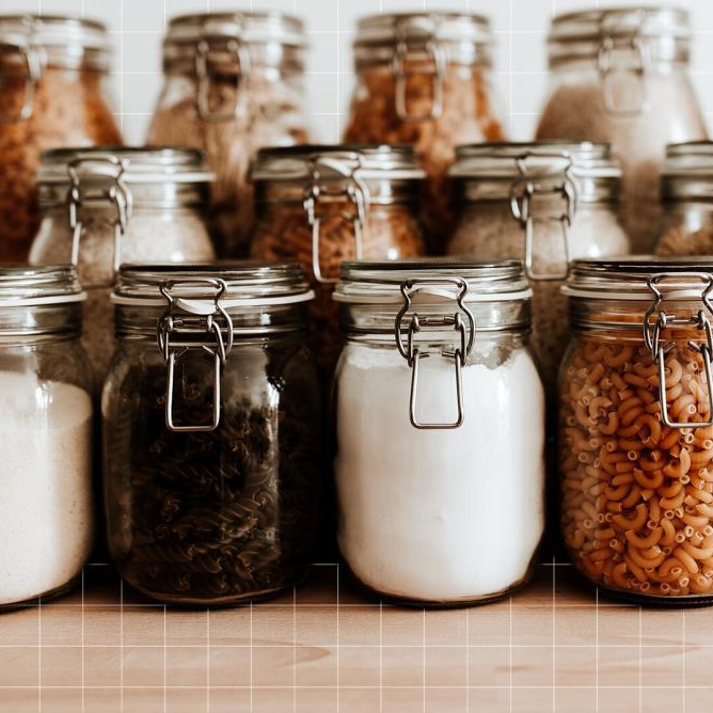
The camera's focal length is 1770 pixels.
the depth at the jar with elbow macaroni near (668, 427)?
84.8 cm
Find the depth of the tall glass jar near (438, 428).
85.3 cm
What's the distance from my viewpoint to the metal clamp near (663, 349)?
85.5 cm
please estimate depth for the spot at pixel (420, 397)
86.5 cm
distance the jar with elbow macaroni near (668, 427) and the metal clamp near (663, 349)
3.8 cm
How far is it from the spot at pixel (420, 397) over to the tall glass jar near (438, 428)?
2.0 cm
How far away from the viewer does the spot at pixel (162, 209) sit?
97.9 cm
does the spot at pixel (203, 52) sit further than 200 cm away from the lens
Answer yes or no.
no
